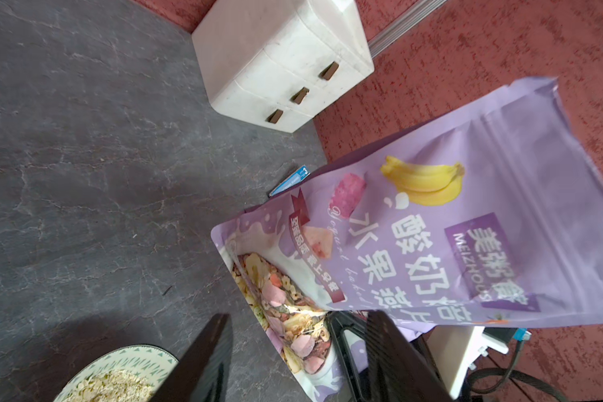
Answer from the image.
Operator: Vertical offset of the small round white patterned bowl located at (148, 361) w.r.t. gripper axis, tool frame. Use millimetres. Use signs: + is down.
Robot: 162
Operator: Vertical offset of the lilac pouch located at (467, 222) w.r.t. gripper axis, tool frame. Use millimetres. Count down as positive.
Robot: -5
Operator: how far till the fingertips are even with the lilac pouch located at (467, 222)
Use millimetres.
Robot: 49
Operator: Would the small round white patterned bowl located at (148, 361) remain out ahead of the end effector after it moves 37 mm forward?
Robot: Yes.
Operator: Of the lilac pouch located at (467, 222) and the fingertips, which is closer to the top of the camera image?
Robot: The lilac pouch located at (467, 222).
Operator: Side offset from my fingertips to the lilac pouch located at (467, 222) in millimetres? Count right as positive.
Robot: 85
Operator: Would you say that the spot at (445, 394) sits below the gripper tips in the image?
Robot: Yes.
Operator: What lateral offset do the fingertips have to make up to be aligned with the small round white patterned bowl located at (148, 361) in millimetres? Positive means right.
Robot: -134
